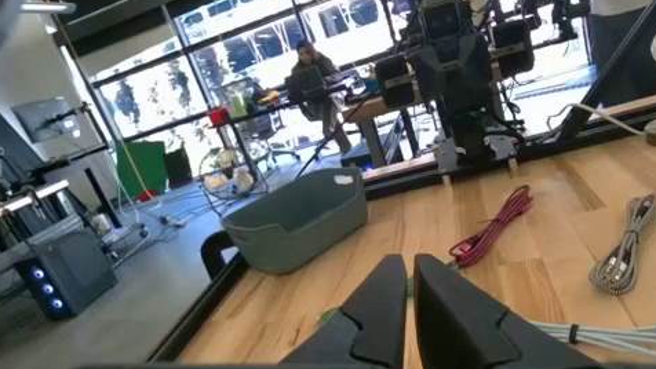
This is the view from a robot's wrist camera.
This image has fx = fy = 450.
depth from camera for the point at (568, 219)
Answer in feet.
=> ~1.6 ft
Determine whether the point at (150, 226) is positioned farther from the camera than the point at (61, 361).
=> Yep
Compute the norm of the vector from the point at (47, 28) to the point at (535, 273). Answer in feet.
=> ~17.1 ft
